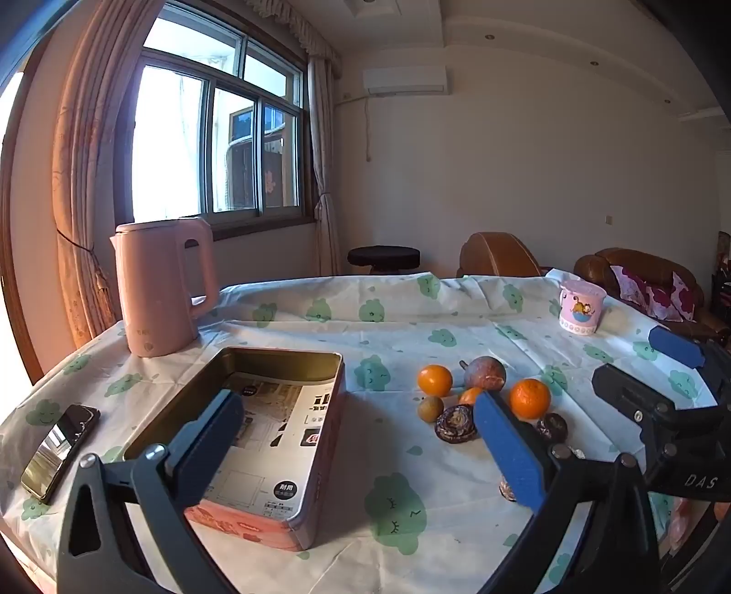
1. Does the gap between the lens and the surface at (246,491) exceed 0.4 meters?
No.
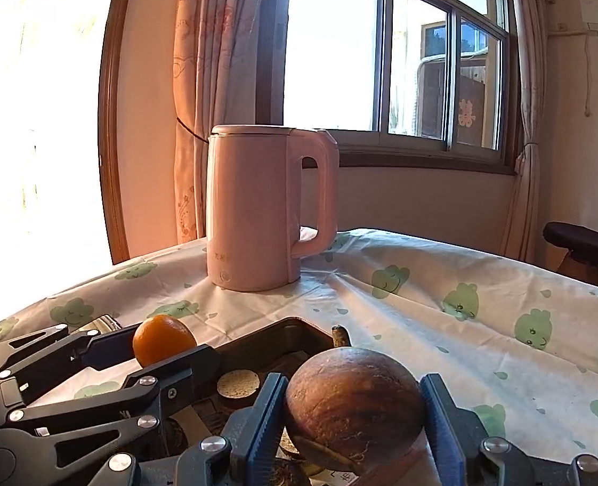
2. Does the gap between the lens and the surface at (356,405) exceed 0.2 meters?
No.
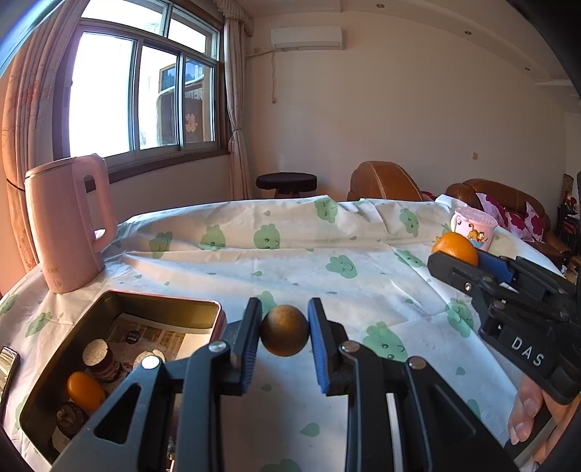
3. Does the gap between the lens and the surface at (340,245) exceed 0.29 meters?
Yes.
